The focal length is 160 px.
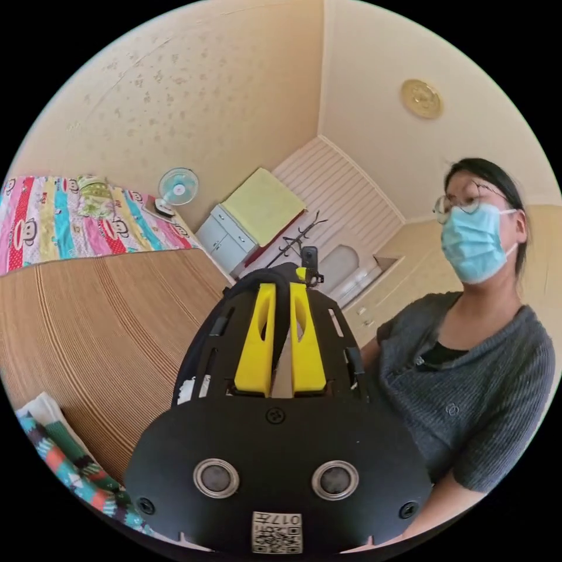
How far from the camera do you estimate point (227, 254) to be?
2208mm

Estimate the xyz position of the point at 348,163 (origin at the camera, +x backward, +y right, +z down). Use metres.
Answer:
(-2.243, 1.134, -1.991)

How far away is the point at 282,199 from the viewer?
220.2 cm

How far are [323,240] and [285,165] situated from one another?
1.430 metres

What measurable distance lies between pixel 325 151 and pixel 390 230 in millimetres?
1737

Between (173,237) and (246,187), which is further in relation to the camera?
(246,187)

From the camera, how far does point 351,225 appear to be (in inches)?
94.12

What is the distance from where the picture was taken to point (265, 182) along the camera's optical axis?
2.172 m

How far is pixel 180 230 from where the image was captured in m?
1.217

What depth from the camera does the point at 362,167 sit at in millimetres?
2246

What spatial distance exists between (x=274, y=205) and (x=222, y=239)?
88.0cm

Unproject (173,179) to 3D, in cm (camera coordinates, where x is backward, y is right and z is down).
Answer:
(-101.0, -86.6, -82.2)

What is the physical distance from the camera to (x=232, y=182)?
2.011 meters

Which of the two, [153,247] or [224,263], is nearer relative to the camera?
[153,247]

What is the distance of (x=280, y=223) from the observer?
224.5 cm

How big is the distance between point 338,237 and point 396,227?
1073mm

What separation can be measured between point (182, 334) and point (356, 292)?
2.592m

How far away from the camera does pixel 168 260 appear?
2.851 ft

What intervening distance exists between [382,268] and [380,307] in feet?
4.722

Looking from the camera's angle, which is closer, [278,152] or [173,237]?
[173,237]

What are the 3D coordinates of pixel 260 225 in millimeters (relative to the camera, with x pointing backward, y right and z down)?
(-2249, -286, -783)
